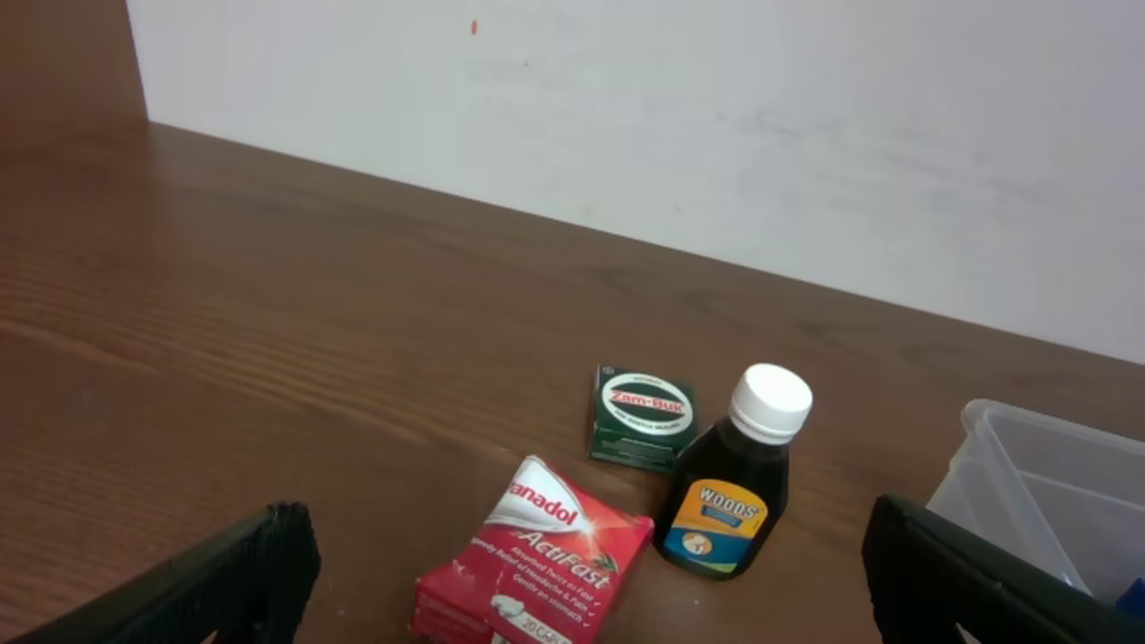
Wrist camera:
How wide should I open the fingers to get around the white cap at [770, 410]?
About 28 millimetres
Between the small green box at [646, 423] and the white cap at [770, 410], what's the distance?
About 113 millimetres
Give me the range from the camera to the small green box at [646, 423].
About 335 millimetres
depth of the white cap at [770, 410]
About 230 millimetres
